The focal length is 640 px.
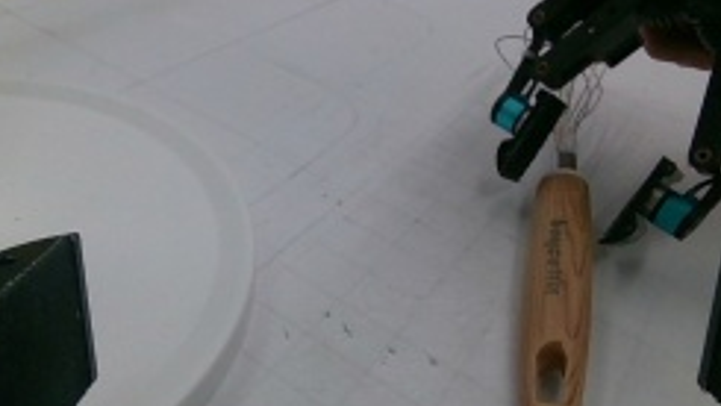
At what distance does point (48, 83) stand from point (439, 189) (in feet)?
0.594

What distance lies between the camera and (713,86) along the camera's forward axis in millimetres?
238

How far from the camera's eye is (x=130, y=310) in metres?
0.194

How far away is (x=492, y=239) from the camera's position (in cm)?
27.3

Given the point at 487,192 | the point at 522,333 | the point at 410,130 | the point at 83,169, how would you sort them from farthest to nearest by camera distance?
1. the point at 410,130
2. the point at 487,192
3. the point at 83,169
4. the point at 522,333

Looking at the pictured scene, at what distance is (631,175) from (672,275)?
77 millimetres

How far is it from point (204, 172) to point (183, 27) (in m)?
0.162

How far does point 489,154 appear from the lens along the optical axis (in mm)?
328

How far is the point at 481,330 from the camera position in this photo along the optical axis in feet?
0.751

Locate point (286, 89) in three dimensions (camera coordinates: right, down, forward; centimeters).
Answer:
(-4.0, -6.0, 34.3)

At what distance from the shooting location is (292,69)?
36.3cm

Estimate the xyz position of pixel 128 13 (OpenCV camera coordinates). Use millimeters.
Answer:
(-140, -114, 382)

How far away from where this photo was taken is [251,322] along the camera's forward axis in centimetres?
21.2

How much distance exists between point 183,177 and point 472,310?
4.80 inches

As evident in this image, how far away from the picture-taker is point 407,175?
300 millimetres

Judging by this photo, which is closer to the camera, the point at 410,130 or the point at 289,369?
the point at 289,369

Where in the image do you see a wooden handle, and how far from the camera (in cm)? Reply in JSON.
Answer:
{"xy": [560, 301], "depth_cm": 22.1}

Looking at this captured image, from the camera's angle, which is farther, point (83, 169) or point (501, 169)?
point (501, 169)
